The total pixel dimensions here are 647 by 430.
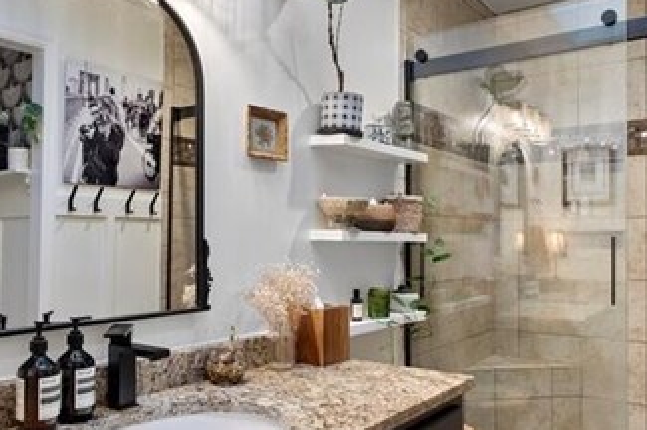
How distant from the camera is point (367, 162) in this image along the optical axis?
2.49m

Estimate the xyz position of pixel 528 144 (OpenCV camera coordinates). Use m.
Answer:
(0.90, -0.31, 2.69)

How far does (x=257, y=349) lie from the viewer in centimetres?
185

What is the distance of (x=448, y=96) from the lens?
2799 mm

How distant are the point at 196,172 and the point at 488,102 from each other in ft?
5.17

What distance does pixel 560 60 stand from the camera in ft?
8.38

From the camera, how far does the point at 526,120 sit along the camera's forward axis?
8.82 ft

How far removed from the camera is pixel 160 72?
163 cm

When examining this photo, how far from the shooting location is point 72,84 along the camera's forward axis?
1.42m

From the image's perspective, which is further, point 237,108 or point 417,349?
point 417,349

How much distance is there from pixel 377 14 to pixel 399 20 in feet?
0.62

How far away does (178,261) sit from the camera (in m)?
1.65

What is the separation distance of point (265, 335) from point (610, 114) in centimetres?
165

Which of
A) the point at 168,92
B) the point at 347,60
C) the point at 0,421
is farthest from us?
the point at 347,60

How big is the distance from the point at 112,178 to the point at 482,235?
5.88ft

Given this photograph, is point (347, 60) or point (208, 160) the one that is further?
point (347, 60)

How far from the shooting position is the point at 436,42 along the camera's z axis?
2.88 metres

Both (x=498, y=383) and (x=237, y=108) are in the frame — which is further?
(x=498, y=383)

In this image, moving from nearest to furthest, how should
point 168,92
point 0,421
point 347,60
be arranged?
point 0,421
point 168,92
point 347,60

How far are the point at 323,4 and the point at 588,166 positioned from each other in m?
1.27

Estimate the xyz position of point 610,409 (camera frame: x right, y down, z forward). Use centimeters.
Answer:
(116, 79, 244)

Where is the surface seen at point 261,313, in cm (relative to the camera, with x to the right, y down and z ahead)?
(-19, 31, 185)

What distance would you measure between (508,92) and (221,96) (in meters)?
1.44
